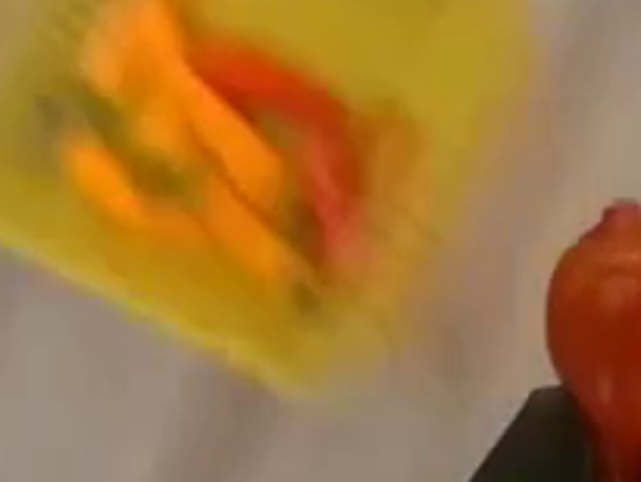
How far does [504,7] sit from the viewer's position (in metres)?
0.209

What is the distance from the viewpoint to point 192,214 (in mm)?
285

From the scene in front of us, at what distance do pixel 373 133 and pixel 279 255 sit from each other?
0.134ft

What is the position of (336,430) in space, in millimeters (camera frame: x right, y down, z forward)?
(5, 48, 262)

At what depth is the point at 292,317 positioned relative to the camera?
259 millimetres

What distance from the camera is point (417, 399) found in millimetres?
254

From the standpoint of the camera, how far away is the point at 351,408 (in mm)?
262

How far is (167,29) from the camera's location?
0.983ft

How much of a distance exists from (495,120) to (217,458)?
0.116 m

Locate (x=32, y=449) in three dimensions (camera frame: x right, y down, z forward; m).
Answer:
(-0.079, 0.059, 0.306)

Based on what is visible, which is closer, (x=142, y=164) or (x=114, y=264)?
(x=114, y=264)

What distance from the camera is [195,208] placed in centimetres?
28.5

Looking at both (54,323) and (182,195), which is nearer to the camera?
(182,195)

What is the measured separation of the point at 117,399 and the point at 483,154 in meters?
0.126

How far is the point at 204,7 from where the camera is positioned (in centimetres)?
30.6

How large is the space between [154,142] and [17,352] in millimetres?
77

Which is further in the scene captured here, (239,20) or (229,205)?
(239,20)

